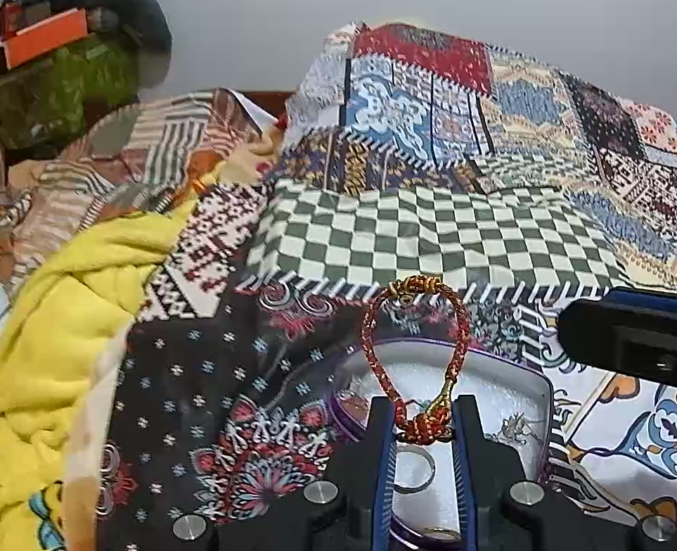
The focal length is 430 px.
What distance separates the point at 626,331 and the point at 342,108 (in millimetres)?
490

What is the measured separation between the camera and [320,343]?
230 millimetres

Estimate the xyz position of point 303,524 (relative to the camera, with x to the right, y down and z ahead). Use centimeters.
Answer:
(-0.8, 4.5, 7.0)

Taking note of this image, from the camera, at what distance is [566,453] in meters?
0.177

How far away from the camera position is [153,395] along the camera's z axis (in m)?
0.221

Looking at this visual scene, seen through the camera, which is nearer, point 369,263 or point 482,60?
point 369,263

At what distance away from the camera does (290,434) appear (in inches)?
7.71

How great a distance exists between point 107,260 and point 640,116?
34.74 inches

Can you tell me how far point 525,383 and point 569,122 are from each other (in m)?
0.588

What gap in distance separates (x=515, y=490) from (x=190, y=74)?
5.680ft

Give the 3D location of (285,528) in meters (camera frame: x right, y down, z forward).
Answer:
(-0.012, 0.045, 0.069)

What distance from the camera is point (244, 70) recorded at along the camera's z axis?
4.749 ft

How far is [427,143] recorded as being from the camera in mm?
547

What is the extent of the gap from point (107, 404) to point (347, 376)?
6.16 inches

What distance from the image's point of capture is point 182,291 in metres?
0.268

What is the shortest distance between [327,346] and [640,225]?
34.2cm

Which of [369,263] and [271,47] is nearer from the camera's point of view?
[369,263]

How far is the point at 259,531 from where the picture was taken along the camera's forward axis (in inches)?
2.68

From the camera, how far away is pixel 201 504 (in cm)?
18.6

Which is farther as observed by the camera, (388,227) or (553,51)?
(553,51)

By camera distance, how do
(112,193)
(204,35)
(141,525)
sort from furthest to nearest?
(204,35) → (112,193) → (141,525)

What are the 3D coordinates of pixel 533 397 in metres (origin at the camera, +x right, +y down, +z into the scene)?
(0.087, 0.055, 0.176)

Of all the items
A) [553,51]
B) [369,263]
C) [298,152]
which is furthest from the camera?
[553,51]
